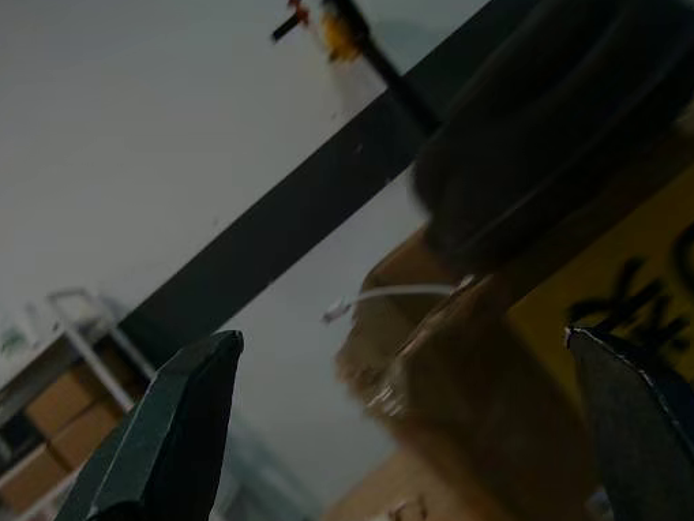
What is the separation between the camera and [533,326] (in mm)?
163

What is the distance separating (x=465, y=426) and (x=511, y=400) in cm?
1.6

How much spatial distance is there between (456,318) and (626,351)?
77 mm

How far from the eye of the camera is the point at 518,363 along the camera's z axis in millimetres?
163

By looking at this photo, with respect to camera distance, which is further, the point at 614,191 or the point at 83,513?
the point at 614,191

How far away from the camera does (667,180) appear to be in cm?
16.1

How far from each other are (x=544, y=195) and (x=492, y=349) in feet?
0.16

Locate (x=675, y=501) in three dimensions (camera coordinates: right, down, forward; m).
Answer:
(0.042, 0.031, 0.069)

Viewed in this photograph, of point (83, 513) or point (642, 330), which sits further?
point (642, 330)

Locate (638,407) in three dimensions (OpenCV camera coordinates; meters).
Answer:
(0.043, 0.022, 0.080)

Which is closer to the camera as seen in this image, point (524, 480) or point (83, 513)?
point (83, 513)

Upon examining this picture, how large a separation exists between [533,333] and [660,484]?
92 mm

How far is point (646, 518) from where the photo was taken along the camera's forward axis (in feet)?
0.25

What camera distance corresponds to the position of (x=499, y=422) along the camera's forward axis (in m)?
0.16

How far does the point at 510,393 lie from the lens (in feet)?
0.54

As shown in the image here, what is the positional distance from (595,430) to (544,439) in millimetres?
74

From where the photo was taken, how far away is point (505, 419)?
163 mm

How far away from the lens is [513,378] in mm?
163

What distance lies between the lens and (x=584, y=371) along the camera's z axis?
9.9 cm

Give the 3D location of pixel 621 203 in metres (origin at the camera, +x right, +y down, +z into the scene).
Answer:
(0.083, -0.017, 0.163)

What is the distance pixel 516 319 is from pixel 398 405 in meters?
0.04
